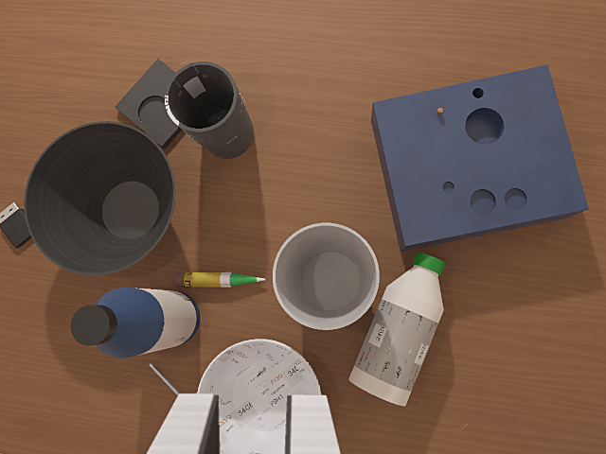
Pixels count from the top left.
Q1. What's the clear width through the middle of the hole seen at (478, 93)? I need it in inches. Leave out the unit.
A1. 0.4

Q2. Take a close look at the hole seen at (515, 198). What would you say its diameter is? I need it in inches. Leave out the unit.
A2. 0.8

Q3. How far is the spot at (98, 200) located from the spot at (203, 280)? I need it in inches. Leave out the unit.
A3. 6.0

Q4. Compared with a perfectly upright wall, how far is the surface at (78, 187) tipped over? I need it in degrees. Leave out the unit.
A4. 32

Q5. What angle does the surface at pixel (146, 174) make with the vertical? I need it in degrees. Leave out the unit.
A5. 34

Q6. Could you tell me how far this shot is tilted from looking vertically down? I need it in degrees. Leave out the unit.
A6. 10

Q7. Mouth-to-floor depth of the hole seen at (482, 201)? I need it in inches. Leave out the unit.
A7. 0.2

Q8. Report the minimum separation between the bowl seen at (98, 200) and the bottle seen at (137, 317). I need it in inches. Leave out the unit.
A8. 0.9

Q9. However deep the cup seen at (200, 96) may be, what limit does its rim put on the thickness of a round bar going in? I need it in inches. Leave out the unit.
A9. 2.5

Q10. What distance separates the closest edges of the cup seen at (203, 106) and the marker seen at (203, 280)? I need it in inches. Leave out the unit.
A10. 5.0

